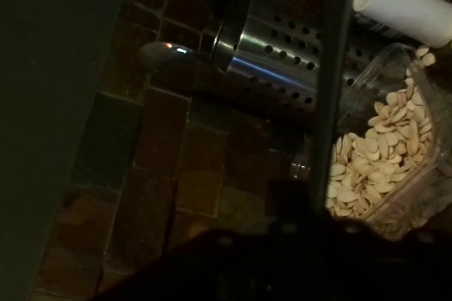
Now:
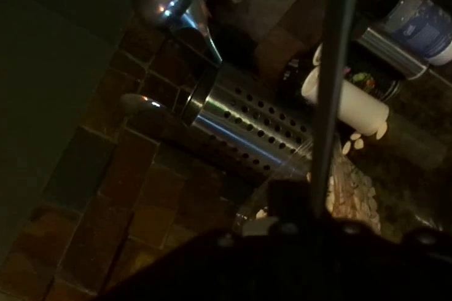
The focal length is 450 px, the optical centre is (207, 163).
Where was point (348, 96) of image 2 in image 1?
[408, 3]
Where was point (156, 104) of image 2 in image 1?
[182, 51]
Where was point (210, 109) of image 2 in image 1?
[247, 48]
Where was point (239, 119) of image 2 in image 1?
[283, 53]
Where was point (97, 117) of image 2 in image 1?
[116, 79]
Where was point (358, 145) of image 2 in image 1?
[428, 61]
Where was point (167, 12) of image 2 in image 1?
out of view
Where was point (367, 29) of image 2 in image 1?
out of view
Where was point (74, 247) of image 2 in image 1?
[118, 230]
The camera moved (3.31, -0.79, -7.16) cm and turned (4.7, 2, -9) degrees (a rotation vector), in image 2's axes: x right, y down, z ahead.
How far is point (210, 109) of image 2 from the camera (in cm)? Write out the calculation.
Match in image 1: (247, 48)
Lens distortion: small
Corrected for the turn = (247, 48) rotated by (-4.7, -2, 9) degrees = (245, 93)
Parallax in x = 245 - 210 = 35 px
Pixels from centre = 245 - 207 = 38 px
Depth = (focal length × move right - pixels from centre × move ahead) / parallax = (450 × 3.31 - 38 × (-7.16)) / 35 = (1489.5 - (-272.08)) / 35 = 1761.58 / 35 = 50.3 cm
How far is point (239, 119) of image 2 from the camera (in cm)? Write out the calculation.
Match in image 1: (283, 53)
Lens distortion: small
Corrected for the turn = (283, 53) rotated by (-4.7, -2, 9) degrees = (279, 103)
Parallax in x = 279 - 239 = 40 px
Pixels from centre = 279 - 207 = 72 px
Depth = (focal length × move right - pixels from centre × move ahead) / parallax = (450 × 3.31 - 72 × (-7.16)) / 40 = (1489.5 - (-515.52)) / 40 = 2005.02 / 40 = 50.1 cm
